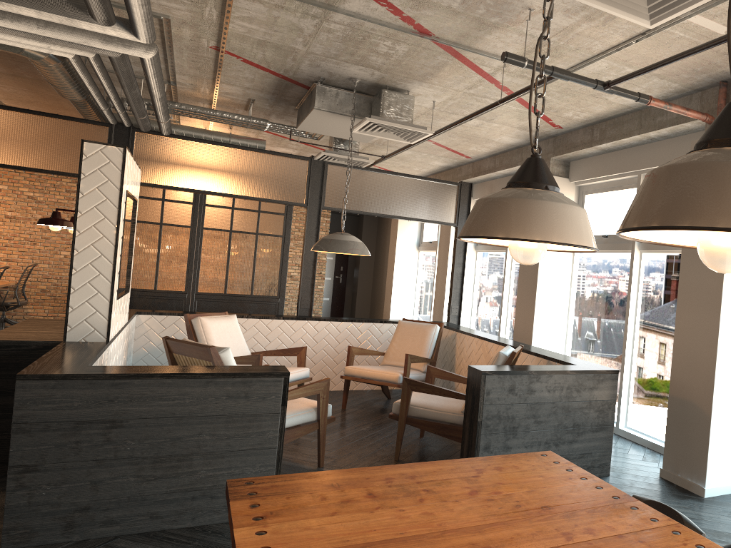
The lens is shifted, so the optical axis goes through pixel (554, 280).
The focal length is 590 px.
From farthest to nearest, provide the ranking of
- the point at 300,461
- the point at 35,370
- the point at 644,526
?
the point at 300,461, the point at 35,370, the point at 644,526

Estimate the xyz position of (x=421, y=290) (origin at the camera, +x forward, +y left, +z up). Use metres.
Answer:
(11.52, 2.57, -0.21)

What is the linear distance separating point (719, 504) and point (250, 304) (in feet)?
21.6

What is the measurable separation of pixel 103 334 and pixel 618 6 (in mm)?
3787

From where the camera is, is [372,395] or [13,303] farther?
[13,303]

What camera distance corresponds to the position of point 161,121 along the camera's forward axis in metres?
5.81

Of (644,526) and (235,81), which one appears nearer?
(644,526)

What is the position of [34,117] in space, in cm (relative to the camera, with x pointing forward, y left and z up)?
(595, 521, 163)

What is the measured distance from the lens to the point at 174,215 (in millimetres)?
7474

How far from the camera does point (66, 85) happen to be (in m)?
5.00

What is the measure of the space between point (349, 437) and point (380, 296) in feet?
28.4

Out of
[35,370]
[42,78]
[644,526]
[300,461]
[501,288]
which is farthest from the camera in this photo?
[501,288]

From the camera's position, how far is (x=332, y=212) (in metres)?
14.3

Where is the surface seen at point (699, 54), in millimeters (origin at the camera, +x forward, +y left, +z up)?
(4059, -989, 1541)

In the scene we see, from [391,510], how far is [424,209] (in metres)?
6.73

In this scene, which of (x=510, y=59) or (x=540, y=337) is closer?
(x=510, y=59)

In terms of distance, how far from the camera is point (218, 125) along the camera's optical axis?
300 inches

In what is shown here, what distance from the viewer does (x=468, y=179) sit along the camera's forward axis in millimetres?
8846

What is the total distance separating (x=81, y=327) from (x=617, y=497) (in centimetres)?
377

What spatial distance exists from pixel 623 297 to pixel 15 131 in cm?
629

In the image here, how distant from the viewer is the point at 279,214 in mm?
8086

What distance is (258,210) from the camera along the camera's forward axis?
313 inches

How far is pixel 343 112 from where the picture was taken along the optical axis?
5557mm
